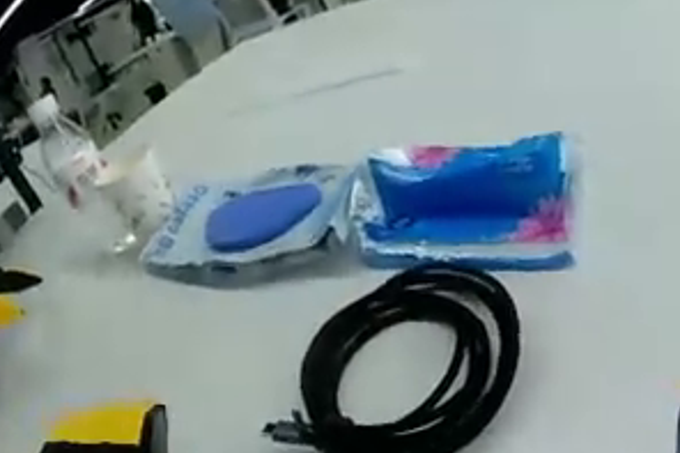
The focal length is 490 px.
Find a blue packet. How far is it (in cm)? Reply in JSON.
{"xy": [428, 203], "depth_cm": 29.5}
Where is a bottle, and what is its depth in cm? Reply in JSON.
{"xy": [72, 157], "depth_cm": 38.0}
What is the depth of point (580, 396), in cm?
17.4
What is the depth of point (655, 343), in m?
0.18
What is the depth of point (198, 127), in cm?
70.0
